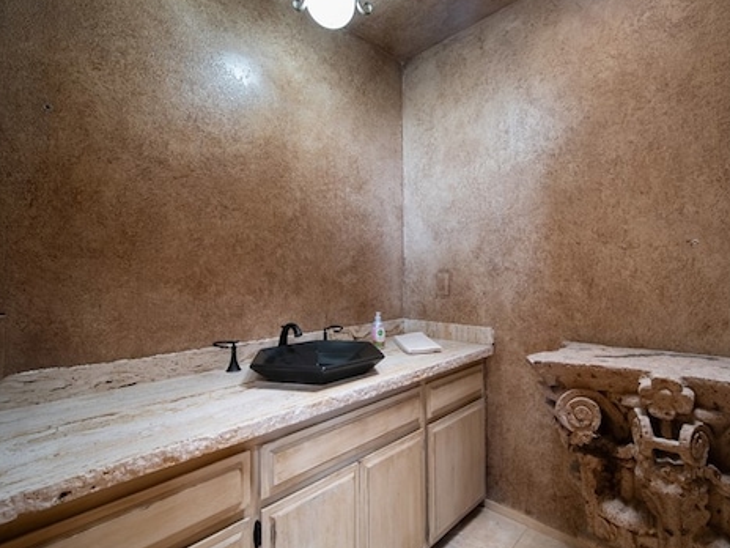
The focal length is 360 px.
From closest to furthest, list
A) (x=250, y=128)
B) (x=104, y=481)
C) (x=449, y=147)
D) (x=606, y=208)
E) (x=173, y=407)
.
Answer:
1. (x=104, y=481)
2. (x=173, y=407)
3. (x=606, y=208)
4. (x=250, y=128)
5. (x=449, y=147)

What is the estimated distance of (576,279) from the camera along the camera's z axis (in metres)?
1.58

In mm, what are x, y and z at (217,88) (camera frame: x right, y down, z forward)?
(-623, -819, 1649)

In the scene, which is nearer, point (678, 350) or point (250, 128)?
point (678, 350)

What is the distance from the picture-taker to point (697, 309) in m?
1.25

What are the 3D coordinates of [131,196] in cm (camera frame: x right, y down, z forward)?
(-86, -30, 148)

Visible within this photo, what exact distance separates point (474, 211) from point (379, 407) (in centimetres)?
118

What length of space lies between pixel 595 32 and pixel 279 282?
1934 mm

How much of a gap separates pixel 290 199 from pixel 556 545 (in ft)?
7.06

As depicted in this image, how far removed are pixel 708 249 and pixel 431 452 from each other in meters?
1.44

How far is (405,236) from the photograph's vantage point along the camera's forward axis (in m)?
2.37

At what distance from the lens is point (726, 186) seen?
1.17m

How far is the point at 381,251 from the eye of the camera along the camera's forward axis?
2267mm

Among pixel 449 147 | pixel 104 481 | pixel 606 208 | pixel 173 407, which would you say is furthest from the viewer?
pixel 449 147

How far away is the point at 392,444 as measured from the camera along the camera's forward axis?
147 cm

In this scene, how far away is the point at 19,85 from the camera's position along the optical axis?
4.28ft

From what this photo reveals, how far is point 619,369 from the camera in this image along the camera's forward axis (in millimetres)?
1190

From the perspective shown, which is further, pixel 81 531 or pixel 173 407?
pixel 173 407

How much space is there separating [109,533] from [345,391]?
2.13 feet

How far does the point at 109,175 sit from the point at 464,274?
166cm

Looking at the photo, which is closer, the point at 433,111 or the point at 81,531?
the point at 81,531

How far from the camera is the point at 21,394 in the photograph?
51.5 inches

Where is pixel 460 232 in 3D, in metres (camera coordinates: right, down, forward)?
(0.58, -0.25, 2.04)
